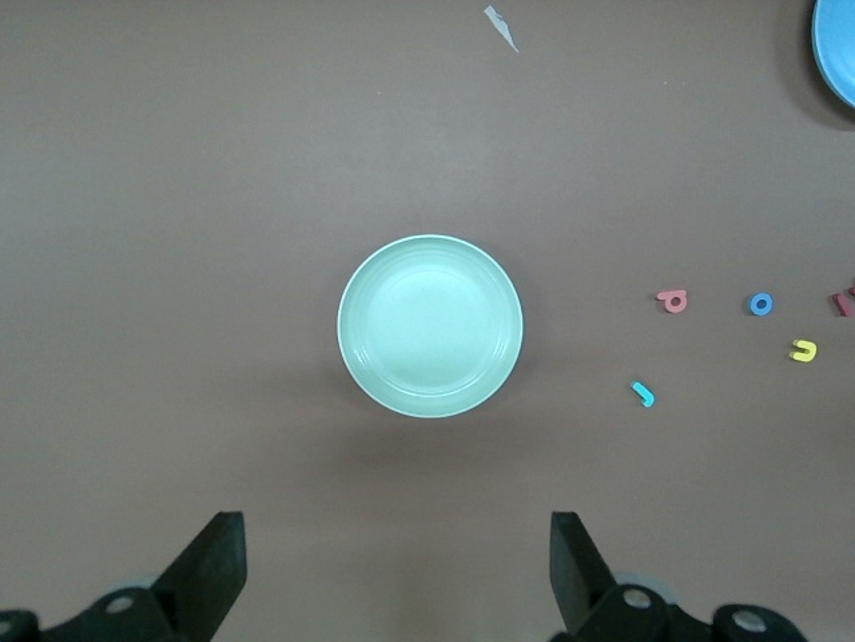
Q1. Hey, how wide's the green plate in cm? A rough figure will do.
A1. 20

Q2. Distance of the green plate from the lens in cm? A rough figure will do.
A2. 57

